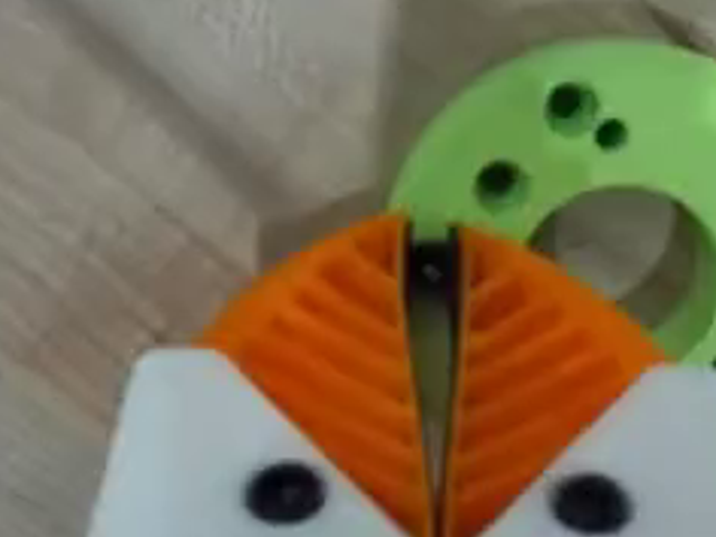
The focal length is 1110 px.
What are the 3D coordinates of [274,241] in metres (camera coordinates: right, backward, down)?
(-0.017, -0.223, -0.006)

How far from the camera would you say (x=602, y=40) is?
8.26 inches

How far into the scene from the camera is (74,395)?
0.23 metres

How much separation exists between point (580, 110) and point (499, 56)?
22mm

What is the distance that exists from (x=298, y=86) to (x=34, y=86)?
0.167 ft

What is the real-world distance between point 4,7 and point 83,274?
2.14 inches

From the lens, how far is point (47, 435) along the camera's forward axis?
9.33 inches

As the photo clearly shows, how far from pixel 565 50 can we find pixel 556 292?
0.150ft

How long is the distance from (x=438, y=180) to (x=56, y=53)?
0.256ft

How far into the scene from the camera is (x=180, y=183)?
0.22 meters

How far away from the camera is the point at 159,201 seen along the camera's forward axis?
0.22 m

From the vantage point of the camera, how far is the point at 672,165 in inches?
7.72

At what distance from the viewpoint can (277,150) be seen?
218 millimetres

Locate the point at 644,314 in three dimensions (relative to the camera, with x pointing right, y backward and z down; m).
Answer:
(0.058, -0.223, 0.009)

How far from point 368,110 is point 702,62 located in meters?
0.06

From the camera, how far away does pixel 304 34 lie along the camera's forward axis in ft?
0.69

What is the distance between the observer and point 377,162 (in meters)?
0.22

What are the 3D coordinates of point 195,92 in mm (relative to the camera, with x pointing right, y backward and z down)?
(-31, -215, -34)
